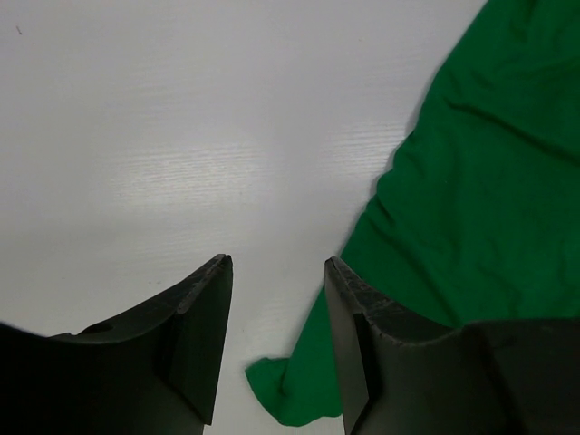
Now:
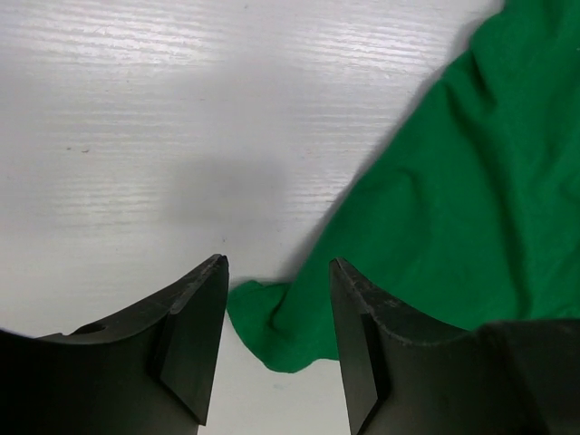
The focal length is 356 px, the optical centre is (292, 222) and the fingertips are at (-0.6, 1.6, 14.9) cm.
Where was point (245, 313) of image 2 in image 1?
[260, 381]
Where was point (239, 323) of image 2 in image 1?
[257, 389]
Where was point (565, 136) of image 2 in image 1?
[461, 233]
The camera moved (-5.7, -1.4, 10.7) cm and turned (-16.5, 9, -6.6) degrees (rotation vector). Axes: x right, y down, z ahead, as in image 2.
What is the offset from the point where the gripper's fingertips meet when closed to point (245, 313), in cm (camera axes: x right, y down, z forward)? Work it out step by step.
Same point in image 1: (260, 381)
Lens distortion: small
With the camera's turn undone = (260, 381) rotated by (16.5, -9, 6.6) degrees = (195, 265)
Disparity in x = 195 - 245 = -50 px
Pixels from centre = 195 - 292 = -97 px
Depth = (focal length * move right - pixels from centre * move ahead) / disparity = (356 * (-5.7) - (-97) * 10.7) / (-50) = (-2029.2 - (-1037.9)) / (-50) = -991.3 / (-50) = 19.8 cm
Right of the camera = (x - centre x) * depth / focal length = (245 - 292) * 19.8 / 356 = -2.6 cm
Down from the camera = (y - centre y) * depth / focal length = (313 - 222) * 19.8 / 356 = 5.1 cm
From the fingertips = (right, down, depth) - fingertips = (-2.6, 5.1, 19.8) - (-0.6, 1.6, 14.9) = (-2.0, 3.5, 4.9) cm
Between the fingers? no
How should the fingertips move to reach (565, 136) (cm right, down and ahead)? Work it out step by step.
Same point in image 1: (461, 233)
Lens distortion: small
With the camera's turn undone = (461, 233) rotated by (16.5, -9, 6.6) degrees = (403, 147)
Disparity in x = 403 - 565 = -162 px
Pixels from centre = 403 - 292 = 111 px
Depth = (focal length * move right - pixels from centre * move ahead) / disparity = (356 * (-5.7) - 111 * 10.7) / (-162) = (-2029.2 - 1187.7) / (-162) = -3216.9 / (-162) = 19.9 cm
Right of the camera ≈ 15.5 cm
Down from the camera ≈ -4.9 cm
From the fingertips = (right, down, depth) - fingertips = (15.5, -4.9, 19.9) - (-0.6, 1.6, 14.9) = (16.1, -6.5, 5.0) cm
Between the fingers? no
